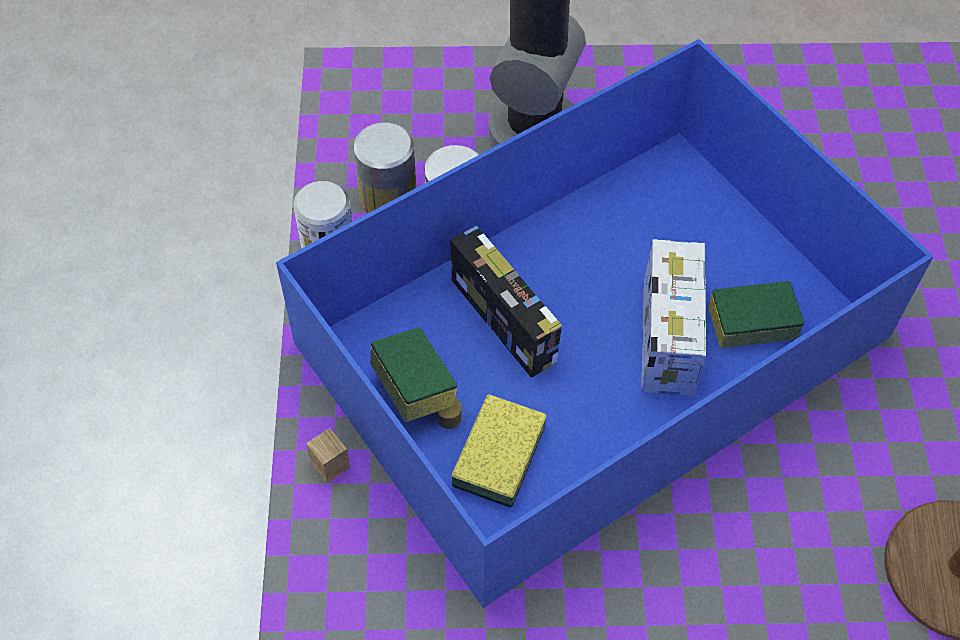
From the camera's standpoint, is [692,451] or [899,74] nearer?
[692,451]

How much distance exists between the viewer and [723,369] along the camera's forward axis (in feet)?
4.892

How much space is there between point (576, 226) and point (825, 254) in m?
0.310

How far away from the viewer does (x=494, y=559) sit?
48.68 inches

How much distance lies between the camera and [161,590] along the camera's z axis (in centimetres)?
207.3

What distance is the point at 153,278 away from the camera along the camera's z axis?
2408mm

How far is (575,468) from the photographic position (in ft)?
4.658

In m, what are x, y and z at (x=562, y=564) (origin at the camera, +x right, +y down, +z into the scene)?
(0.090, 0.265, 1.361)

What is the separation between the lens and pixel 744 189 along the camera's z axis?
162.2 centimetres

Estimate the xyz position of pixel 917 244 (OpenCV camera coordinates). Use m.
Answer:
(0.483, -0.083, 1.385)

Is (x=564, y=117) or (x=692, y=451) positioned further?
(x=564, y=117)

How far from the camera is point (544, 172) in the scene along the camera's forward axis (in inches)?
61.23

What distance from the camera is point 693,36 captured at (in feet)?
9.075

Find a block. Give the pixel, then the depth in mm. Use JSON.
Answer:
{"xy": [328, 455], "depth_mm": 1378}

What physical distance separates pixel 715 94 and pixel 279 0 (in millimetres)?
1515

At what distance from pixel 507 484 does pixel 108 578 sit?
99.0 cm

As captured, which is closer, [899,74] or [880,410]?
[880,410]

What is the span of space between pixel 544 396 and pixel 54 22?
1.817 meters
